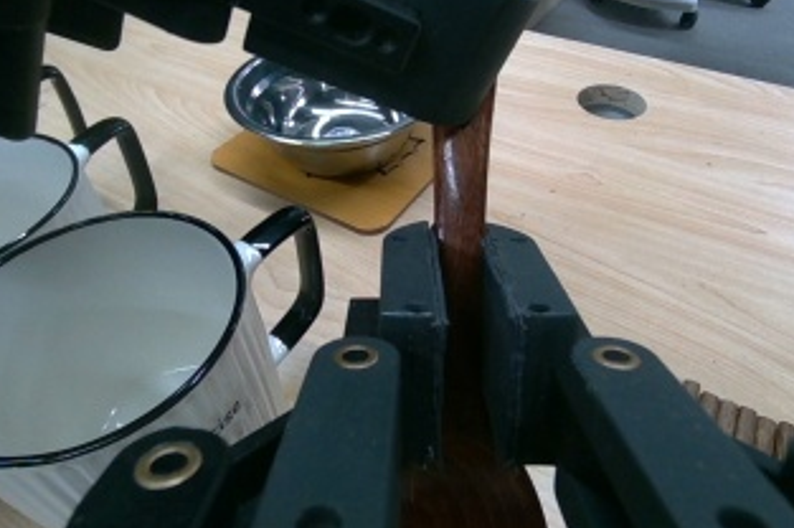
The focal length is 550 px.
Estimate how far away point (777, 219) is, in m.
0.313
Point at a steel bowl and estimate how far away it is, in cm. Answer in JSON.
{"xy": [282, 102], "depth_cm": 36.5}
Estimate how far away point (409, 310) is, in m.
0.074
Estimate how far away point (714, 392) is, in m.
0.238
